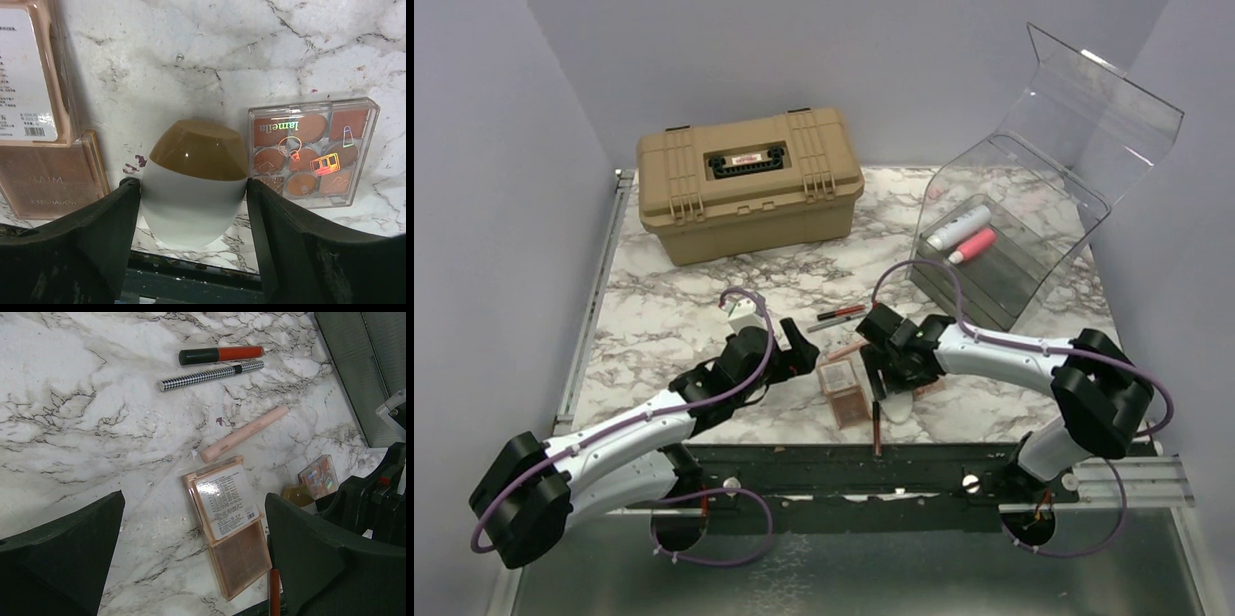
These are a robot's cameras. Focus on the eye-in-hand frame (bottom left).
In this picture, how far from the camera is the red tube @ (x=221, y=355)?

9.6 in

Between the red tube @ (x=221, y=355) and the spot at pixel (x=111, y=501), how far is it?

7.2 in

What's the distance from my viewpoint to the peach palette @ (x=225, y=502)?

9.4 in

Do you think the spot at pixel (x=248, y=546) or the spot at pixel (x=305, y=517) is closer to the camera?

the spot at pixel (x=305, y=517)

